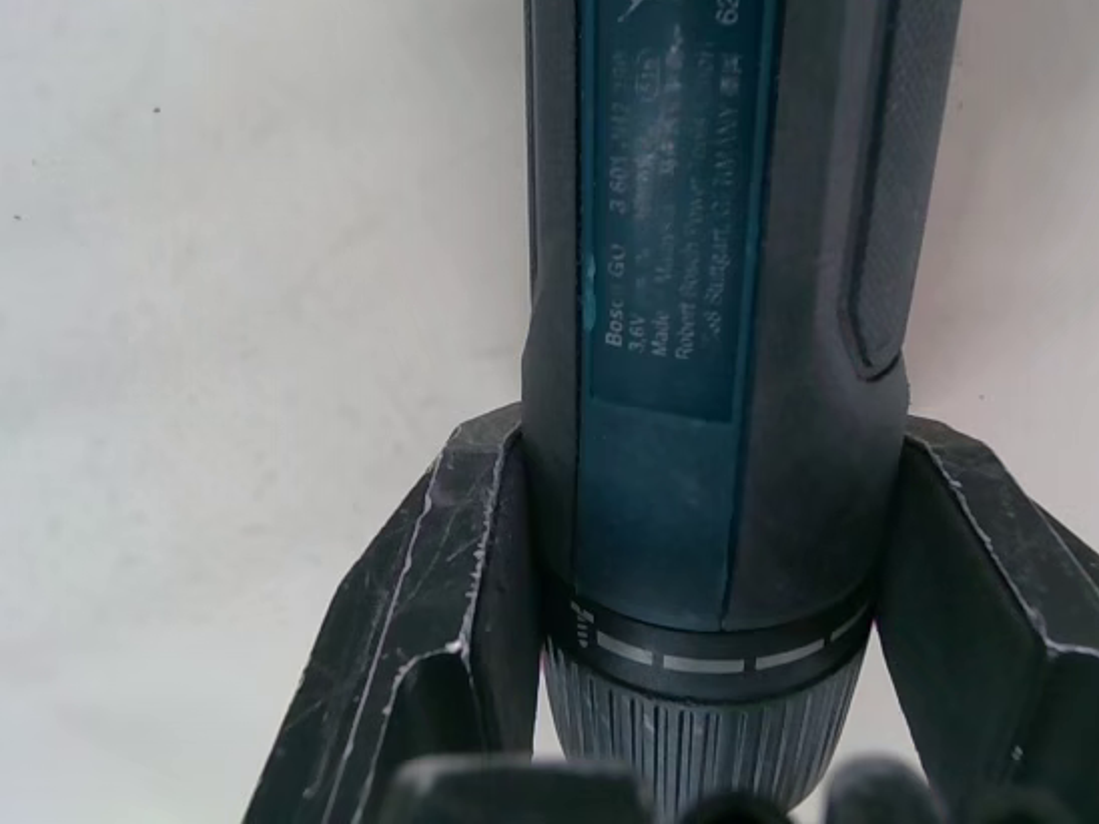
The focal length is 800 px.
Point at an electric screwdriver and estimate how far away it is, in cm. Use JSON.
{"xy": [743, 23], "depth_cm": 5.8}
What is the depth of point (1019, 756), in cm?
6.3
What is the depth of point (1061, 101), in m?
0.089
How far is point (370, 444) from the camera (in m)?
0.115
